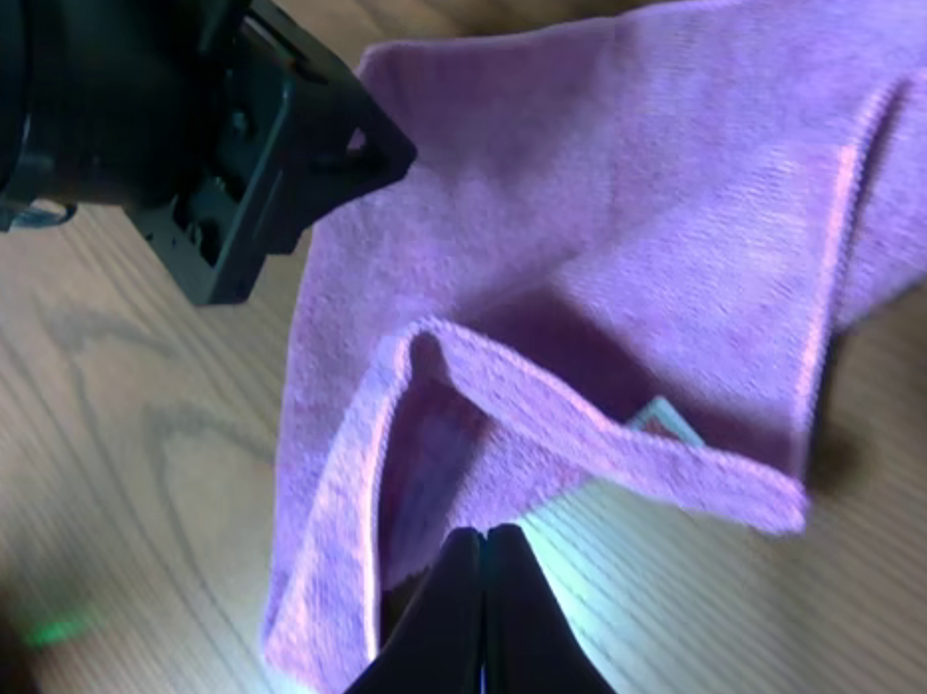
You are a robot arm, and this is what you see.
Question: Straight-line distance, gripper fingertips to the purple cloth at (715, 164)? Measure in centimetres. Round it.
Answer: about 18cm

